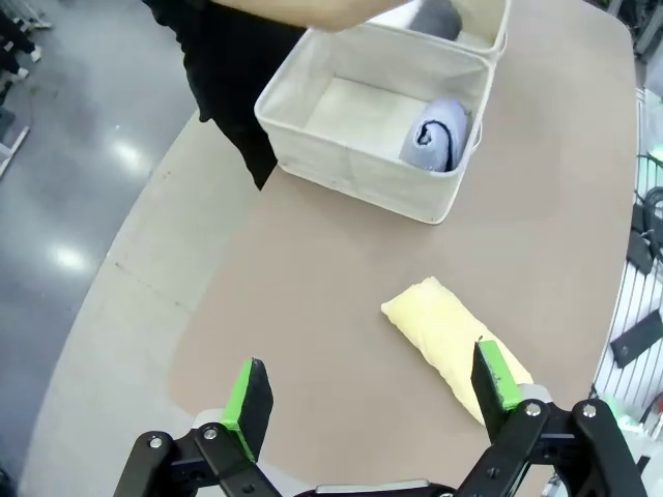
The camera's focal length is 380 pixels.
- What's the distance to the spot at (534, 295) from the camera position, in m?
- 0.489 m from the camera.
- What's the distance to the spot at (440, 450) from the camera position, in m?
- 0.446 m from the camera.
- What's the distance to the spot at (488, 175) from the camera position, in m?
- 0.548 m from the camera.
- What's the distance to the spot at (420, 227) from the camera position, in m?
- 0.540 m from the camera.
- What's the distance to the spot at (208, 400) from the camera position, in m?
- 0.507 m from the camera.
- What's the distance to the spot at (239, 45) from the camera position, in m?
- 0.583 m from the camera.
